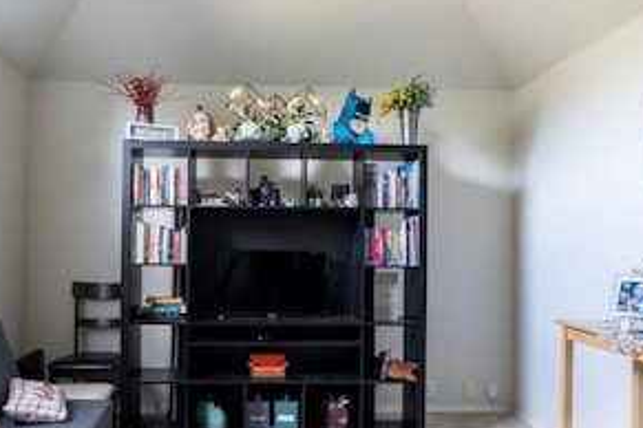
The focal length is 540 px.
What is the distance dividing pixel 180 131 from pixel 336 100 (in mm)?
1191

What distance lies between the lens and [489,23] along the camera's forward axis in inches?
149

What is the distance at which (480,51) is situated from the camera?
4056mm

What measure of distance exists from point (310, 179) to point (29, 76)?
2157mm

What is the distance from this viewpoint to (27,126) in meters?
3.87

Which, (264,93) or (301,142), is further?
(264,93)

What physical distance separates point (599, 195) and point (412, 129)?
1.16 m

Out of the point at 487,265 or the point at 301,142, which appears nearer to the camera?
the point at 301,142

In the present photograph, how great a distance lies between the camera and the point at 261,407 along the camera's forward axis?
348 cm

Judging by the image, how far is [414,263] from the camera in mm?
3549

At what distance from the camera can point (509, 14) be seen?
3.58 metres

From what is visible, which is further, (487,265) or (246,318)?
(487,265)

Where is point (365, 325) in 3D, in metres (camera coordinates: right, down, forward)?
(0.27, 0.73, 3.50)

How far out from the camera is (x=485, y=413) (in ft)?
13.4

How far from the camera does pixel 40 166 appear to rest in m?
3.88

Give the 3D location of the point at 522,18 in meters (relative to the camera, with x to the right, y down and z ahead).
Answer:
(1.22, -1.19, 3.54)

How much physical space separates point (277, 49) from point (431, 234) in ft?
5.82

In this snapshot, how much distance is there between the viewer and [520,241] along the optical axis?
4116mm

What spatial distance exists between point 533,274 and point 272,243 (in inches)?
72.4

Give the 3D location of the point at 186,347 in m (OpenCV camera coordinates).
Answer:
(-0.87, 0.86, 3.36)

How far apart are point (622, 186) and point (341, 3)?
2.03 m
